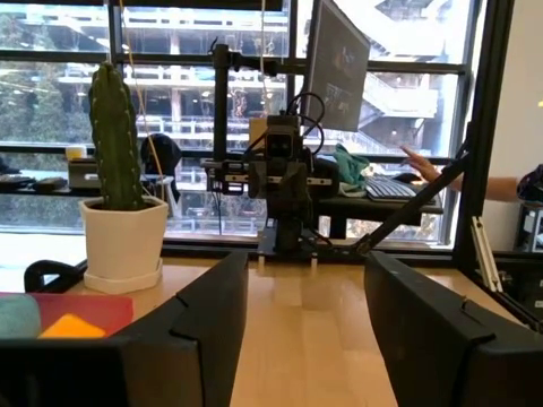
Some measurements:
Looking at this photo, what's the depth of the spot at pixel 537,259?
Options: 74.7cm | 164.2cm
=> 74.7cm
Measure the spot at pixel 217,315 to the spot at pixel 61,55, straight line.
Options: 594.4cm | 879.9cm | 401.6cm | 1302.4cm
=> 401.6cm
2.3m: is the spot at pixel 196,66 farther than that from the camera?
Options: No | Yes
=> Yes
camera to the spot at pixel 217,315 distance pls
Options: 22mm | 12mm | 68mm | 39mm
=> 68mm
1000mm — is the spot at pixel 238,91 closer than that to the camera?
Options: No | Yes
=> No
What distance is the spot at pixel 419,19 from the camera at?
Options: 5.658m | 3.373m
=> 3.373m
